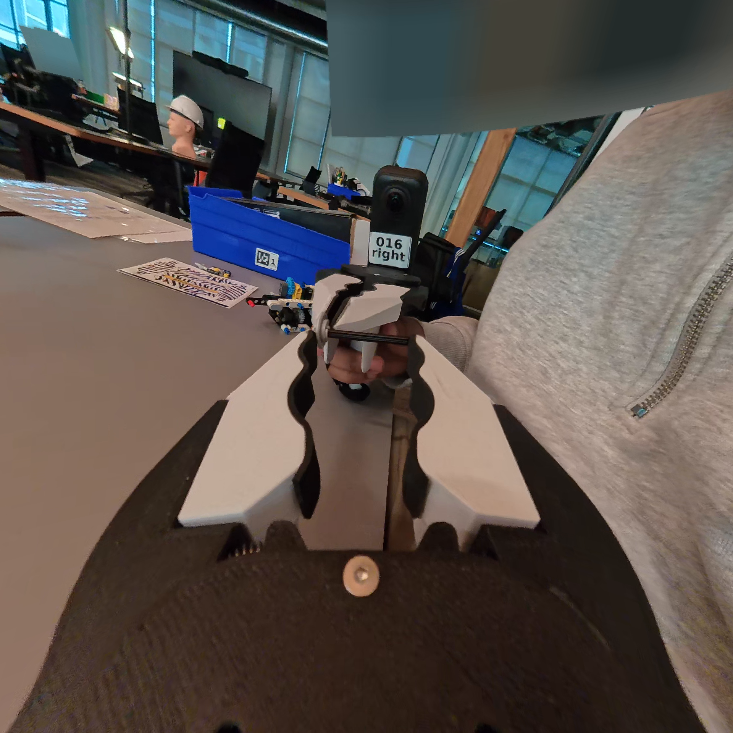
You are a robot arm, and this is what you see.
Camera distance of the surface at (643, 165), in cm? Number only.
19.4

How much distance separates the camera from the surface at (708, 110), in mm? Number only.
169

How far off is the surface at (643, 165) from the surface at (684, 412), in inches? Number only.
6.6

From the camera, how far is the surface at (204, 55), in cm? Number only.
481.9

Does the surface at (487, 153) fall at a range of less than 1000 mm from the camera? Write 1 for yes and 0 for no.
0

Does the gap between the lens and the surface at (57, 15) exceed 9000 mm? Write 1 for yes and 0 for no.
0

